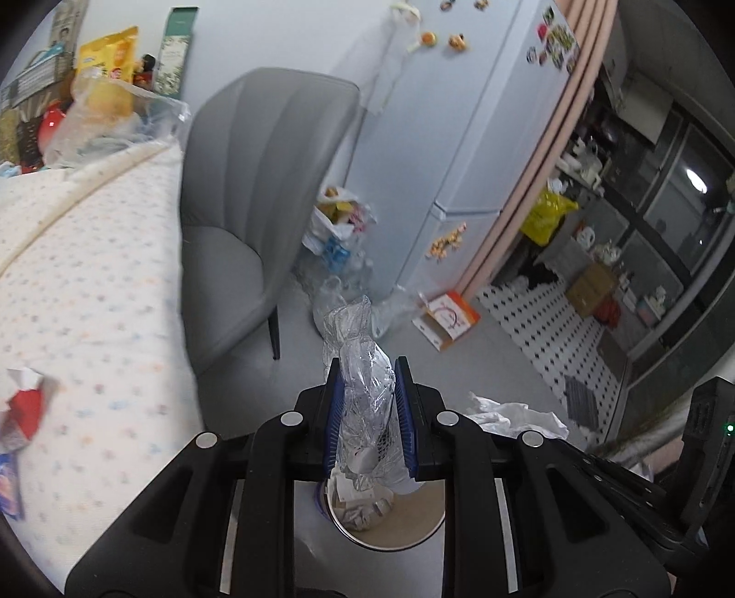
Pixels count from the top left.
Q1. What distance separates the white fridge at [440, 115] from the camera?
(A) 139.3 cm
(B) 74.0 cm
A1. B

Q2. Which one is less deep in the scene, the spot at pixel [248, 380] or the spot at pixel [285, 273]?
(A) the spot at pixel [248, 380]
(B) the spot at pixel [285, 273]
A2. B

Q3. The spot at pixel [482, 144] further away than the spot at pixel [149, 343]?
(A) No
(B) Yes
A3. B

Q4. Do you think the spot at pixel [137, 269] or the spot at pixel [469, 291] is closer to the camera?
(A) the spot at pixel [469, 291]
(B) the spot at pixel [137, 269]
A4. B

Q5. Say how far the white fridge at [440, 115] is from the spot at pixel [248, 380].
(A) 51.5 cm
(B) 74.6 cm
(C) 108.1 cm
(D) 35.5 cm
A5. C

